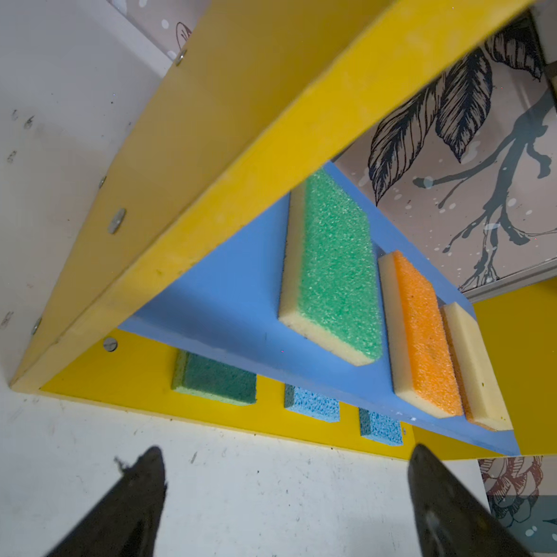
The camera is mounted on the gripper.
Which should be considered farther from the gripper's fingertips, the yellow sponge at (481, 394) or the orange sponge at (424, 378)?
the yellow sponge
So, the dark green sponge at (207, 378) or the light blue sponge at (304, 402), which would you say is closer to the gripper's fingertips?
the dark green sponge
